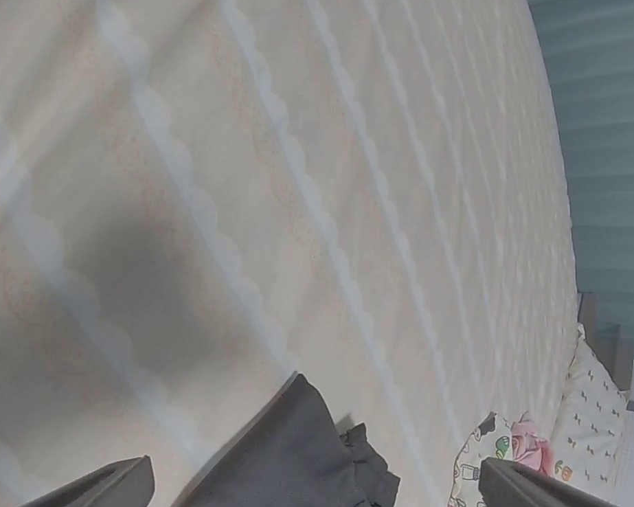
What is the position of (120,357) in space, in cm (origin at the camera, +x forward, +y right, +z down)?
(15.3, -9.4, 4.8)

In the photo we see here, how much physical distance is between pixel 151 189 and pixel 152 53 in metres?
0.073

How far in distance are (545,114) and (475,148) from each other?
57.7 centimetres

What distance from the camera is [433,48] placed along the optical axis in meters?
0.371

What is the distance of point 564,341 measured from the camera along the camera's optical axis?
3.225 feet

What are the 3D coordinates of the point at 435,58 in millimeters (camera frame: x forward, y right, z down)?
(372, 132, -223)

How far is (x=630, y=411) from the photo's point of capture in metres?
1.114

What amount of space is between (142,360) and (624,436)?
171.3cm

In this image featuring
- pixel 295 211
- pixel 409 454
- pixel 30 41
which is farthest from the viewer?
pixel 409 454

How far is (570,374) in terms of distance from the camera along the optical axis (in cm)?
108.0

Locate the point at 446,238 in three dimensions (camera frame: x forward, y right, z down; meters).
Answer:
(0.376, 0.139, -0.018)

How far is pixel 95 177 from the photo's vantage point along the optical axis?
0.147 m

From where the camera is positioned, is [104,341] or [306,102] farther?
[306,102]

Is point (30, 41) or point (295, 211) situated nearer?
point (30, 41)

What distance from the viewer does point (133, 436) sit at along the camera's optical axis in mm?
153

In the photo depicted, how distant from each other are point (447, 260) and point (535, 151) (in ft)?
1.667

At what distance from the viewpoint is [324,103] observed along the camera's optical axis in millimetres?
250

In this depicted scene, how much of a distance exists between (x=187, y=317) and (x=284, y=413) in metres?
0.085

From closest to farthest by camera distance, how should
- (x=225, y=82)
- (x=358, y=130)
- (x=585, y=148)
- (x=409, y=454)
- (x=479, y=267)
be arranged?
(x=225, y=82), (x=358, y=130), (x=409, y=454), (x=479, y=267), (x=585, y=148)

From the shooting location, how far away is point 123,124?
156 mm

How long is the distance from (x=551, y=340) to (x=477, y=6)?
80.5 centimetres

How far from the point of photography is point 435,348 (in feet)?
1.188
